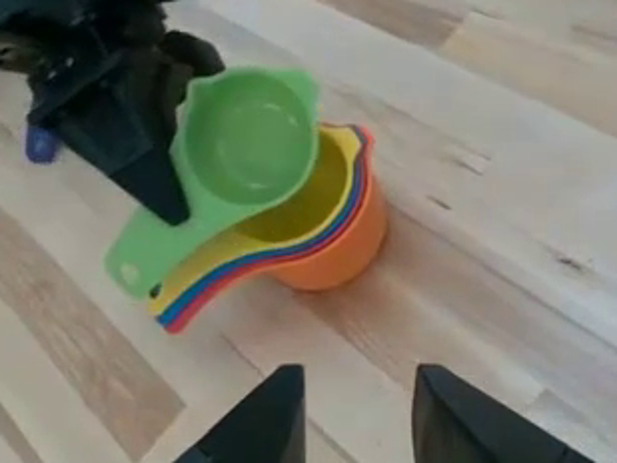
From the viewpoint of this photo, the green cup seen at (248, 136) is 12.5 inches away.
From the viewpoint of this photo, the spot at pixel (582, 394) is 11.7 inches away.
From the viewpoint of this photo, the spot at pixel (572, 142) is 14.1 inches away.
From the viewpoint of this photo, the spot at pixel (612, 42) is 14.9 inches away.
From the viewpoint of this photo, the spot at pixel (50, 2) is 9.7 inches away.
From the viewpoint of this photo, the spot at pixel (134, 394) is 15.1 inches away.
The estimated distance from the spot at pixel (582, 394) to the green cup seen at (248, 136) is 7.8 inches.
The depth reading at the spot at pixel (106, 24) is 11.2 inches.
